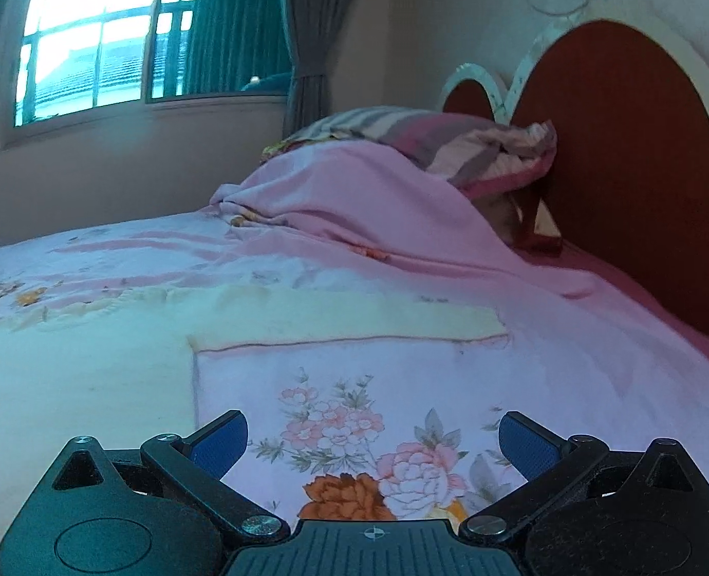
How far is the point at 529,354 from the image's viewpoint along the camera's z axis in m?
0.398

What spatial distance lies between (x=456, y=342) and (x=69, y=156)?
193.0 centimetres

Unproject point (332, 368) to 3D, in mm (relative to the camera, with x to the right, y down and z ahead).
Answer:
(-21, 77, 360)

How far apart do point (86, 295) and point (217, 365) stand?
0.321 m

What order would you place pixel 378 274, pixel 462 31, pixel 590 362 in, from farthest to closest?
pixel 462 31 → pixel 378 274 → pixel 590 362

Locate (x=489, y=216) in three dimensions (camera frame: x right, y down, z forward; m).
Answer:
(0.275, -0.152, 0.746)

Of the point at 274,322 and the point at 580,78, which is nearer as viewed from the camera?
the point at 274,322

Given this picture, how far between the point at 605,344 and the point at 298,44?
1.753m

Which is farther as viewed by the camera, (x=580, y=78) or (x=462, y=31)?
(x=462, y=31)

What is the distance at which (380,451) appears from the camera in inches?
10.35

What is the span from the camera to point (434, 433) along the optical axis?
28.4cm

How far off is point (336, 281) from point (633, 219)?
1.910ft

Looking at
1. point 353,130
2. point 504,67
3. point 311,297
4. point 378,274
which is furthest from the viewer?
point 504,67

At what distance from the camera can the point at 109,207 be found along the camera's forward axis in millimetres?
1541

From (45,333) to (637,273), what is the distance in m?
0.983

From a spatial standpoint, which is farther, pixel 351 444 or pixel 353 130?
pixel 353 130

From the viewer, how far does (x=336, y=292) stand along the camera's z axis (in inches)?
20.42

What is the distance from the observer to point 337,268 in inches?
23.31

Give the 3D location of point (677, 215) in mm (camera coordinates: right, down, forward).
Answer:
(572, -149, 492)

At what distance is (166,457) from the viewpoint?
0.074m

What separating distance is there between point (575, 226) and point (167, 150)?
1692mm

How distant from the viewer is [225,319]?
0.429 m

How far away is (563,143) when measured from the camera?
73.8 centimetres
